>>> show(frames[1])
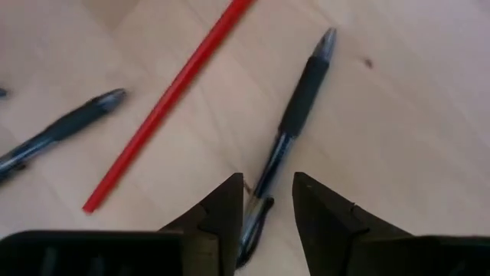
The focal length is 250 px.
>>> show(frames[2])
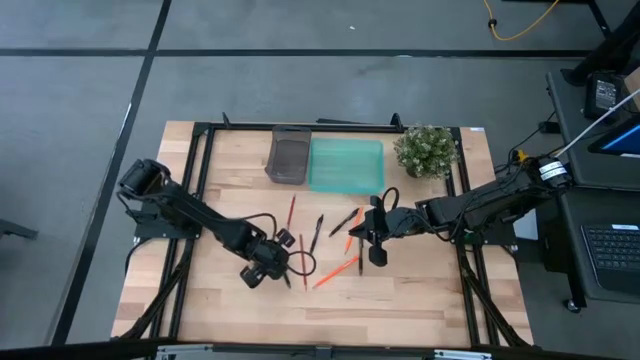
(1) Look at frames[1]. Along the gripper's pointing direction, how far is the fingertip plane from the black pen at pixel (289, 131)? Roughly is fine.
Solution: about 15 millimetres
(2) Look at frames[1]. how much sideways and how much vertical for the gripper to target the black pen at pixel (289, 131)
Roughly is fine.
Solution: right by 10 millimetres / up by 19 millimetres
